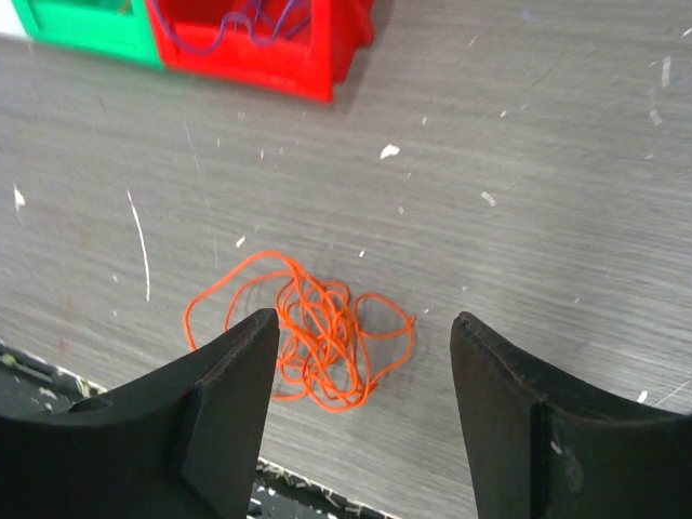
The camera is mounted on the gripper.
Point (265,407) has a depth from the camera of 13.1 cm.
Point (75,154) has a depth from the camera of 34.9 cm.
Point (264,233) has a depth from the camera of 29.0 cm.
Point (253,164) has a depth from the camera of 30.3 cm.
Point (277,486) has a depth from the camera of 25.8 cm.
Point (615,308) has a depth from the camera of 22.4 cm.
